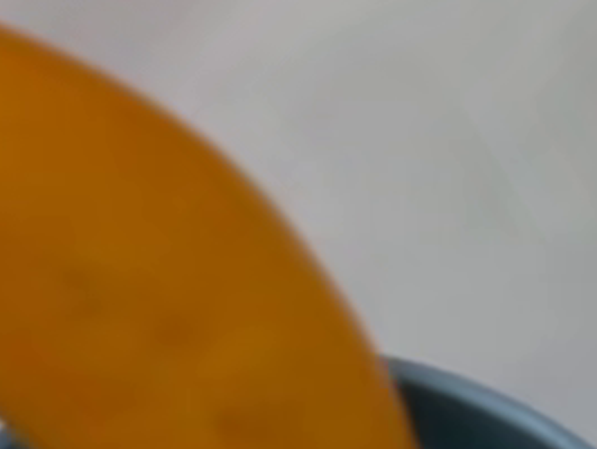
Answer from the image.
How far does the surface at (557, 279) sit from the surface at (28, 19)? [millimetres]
210
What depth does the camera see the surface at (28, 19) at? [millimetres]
441
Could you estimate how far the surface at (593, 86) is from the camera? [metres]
0.330
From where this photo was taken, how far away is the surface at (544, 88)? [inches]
13.2
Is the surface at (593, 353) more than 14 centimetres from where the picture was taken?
Yes.
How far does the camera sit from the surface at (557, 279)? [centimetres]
30.7
